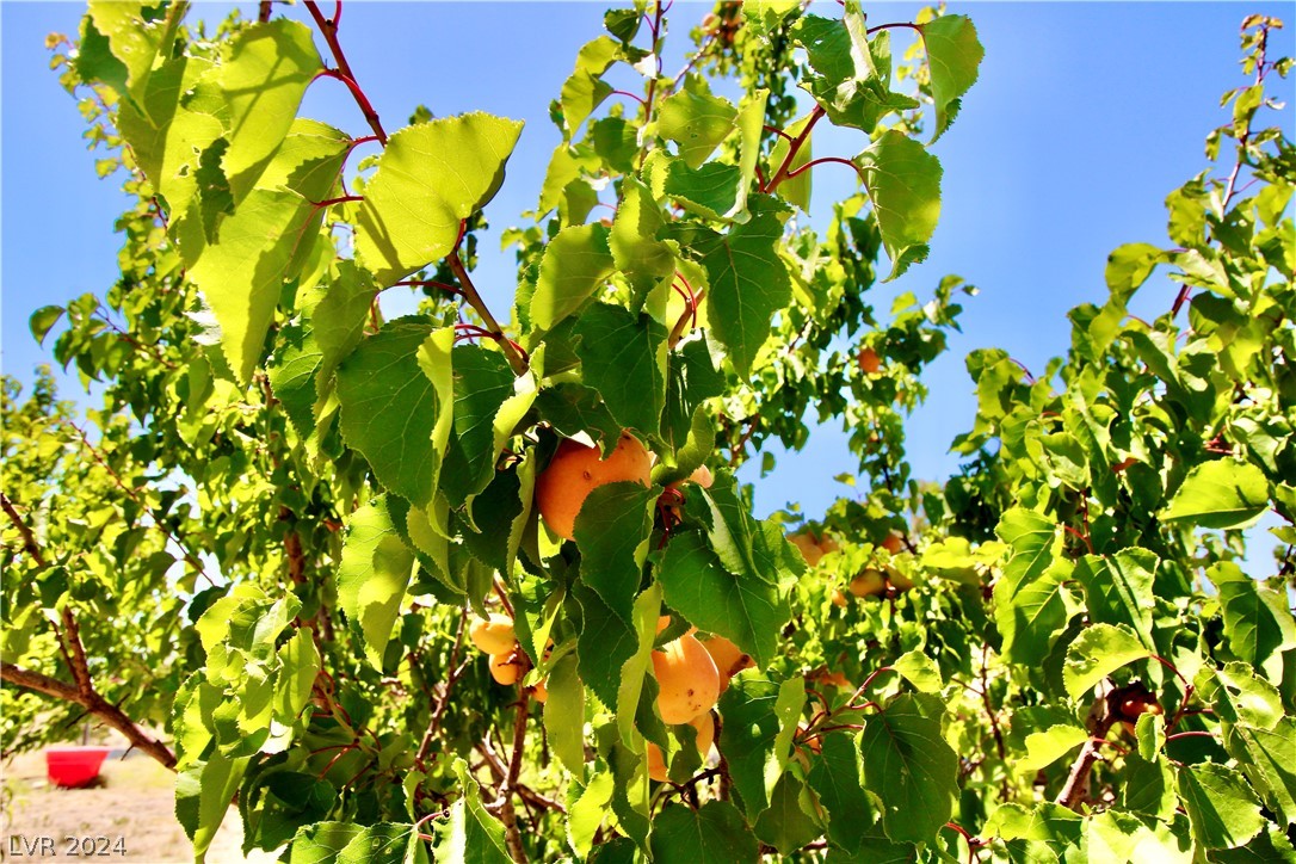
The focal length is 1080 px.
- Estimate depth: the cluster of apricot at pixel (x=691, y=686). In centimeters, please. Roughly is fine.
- 51 cm
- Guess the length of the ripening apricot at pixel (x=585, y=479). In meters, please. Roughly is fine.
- 0.05 m
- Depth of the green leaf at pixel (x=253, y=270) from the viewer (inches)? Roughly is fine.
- 15 in
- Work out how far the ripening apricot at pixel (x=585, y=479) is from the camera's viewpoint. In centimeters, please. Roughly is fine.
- 42 cm
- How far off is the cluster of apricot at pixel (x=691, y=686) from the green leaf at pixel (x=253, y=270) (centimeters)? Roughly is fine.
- 27 cm
